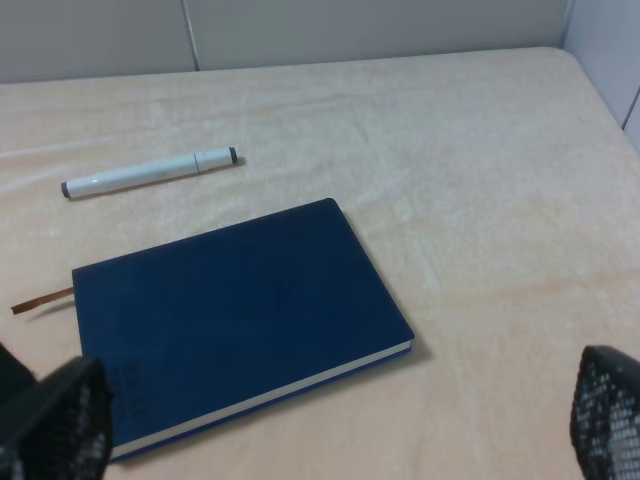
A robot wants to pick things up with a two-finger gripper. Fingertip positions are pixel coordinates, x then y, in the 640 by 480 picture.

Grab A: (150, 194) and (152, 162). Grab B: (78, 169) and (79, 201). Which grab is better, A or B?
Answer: A

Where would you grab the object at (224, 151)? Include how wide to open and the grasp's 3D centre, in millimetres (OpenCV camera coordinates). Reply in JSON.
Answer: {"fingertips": [[151, 157], [155, 199]], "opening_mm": 55, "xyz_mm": [-147, -55, 533]}

